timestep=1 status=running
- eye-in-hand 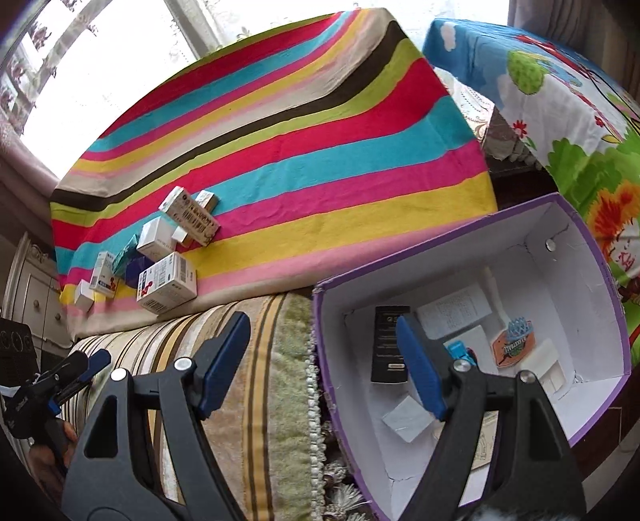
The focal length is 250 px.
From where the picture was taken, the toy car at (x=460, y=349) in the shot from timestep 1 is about 19.5 centimeters away.
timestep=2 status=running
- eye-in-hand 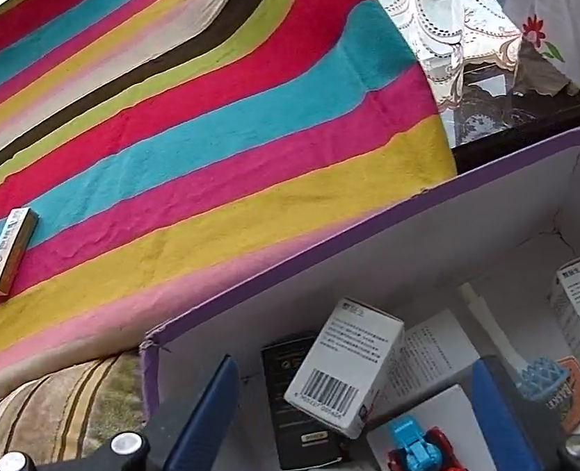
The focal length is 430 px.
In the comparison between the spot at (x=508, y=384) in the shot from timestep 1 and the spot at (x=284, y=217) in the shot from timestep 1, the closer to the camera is the spot at (x=508, y=384) in the shot from timestep 1.
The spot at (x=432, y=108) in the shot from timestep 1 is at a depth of 24.9 centimeters.
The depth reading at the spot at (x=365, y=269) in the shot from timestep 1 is 20.4 centimeters.
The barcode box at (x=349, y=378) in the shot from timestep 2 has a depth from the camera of 21.1 centimeters.
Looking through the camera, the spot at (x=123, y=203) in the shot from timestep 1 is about 41.8 centimeters away.
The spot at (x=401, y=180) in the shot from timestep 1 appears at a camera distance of 24.8 centimeters.
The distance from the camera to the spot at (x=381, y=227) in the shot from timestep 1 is 22.7 centimeters.
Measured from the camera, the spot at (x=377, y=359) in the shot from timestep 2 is 21.3 centimeters away.
